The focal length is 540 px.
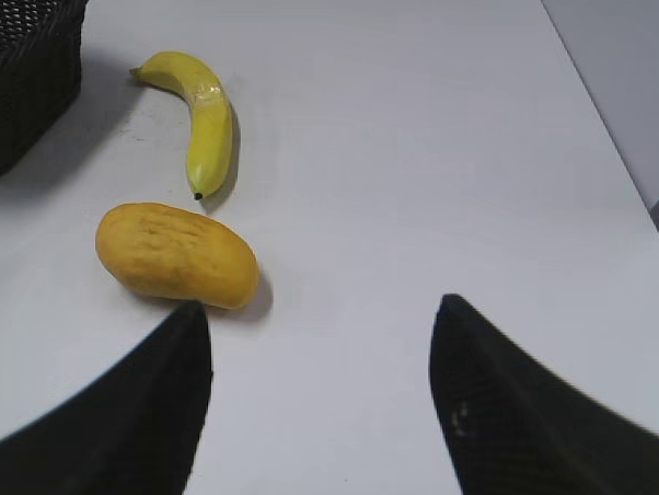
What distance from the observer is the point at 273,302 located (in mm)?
366

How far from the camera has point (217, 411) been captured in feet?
1.063

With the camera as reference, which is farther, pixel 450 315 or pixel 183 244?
pixel 183 244

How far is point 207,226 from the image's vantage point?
0.346 meters

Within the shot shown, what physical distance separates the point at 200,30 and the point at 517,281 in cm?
39.3

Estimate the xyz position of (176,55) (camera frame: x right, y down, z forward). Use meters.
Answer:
(-0.134, -0.169, 0.470)

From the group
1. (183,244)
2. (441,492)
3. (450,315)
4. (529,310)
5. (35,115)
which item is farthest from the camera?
(35,115)

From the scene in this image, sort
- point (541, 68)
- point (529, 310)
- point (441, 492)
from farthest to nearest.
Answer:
1. point (541, 68)
2. point (529, 310)
3. point (441, 492)

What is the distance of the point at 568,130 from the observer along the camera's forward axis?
0.465 metres

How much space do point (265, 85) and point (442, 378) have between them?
427 millimetres

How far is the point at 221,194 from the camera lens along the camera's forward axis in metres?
0.419

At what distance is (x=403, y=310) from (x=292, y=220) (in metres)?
0.108

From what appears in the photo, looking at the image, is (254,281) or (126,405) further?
(254,281)

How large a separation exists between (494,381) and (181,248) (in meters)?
0.274

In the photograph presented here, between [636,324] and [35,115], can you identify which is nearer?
[636,324]

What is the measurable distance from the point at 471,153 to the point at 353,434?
0.251m

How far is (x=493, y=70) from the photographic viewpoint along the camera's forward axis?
510 mm

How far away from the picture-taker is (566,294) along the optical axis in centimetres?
37.3

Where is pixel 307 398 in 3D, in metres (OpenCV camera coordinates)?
(-0.014, 0.091, 0.329)

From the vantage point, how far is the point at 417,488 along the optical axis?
0.302 metres

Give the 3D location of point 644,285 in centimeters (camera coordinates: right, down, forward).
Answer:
(21.9, 2.6, 37.8)

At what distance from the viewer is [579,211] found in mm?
415

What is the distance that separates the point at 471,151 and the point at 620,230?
0.418 ft
